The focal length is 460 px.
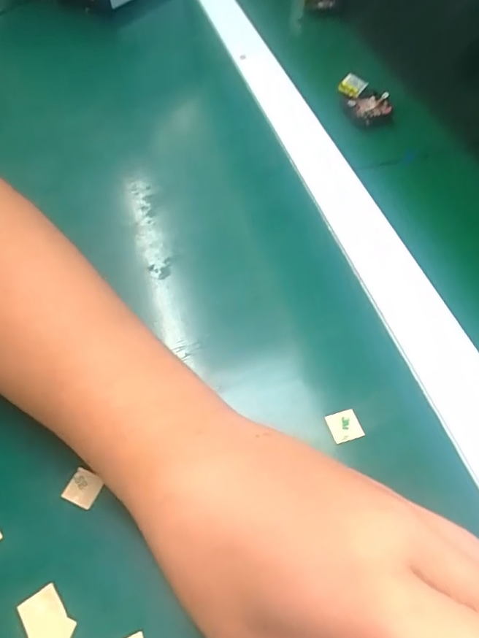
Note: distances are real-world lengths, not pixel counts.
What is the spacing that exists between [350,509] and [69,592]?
128mm

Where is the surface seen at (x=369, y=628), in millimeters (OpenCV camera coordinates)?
(35, 84, 125)

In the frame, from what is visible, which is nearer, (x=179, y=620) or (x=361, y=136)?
(x=179, y=620)

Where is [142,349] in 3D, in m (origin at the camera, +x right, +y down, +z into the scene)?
(-0.043, 0.013, 0.204)

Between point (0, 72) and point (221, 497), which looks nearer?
point (221, 497)

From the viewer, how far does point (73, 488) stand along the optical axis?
0.218m

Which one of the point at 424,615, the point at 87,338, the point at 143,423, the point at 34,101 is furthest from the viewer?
the point at 34,101

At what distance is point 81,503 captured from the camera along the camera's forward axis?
0.214 m

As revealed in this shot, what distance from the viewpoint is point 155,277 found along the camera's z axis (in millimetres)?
292

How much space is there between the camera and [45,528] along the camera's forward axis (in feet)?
0.683

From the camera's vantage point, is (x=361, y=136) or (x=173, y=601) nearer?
(x=173, y=601)

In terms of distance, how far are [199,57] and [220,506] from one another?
45.3 centimetres

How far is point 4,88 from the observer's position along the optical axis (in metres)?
0.545

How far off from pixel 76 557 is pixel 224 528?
9.4cm

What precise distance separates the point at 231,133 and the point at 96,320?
0.267 metres

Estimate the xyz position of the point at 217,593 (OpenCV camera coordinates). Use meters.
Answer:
(-0.007, 0.087, 0.147)

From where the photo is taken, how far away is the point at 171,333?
271mm

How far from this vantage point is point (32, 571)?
7.80 inches

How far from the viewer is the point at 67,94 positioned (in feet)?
1.826

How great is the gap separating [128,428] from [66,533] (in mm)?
77

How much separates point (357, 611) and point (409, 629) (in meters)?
0.014

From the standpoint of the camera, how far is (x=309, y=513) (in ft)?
0.477

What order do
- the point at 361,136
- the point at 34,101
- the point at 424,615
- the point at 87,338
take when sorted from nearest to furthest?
the point at 424,615, the point at 87,338, the point at 361,136, the point at 34,101
